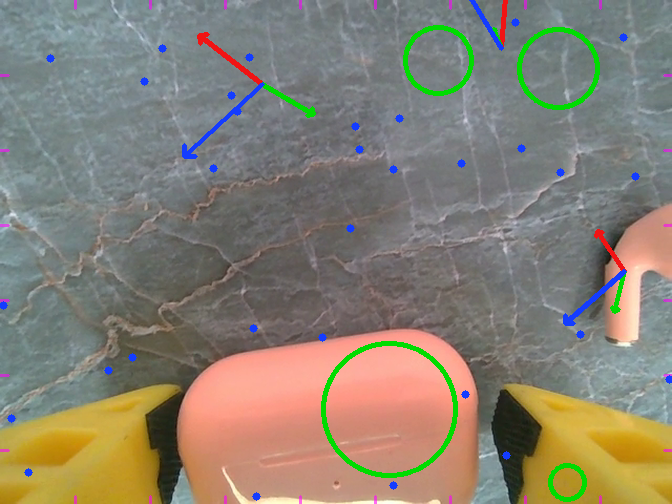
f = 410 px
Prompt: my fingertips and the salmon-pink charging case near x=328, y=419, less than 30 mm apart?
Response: Yep

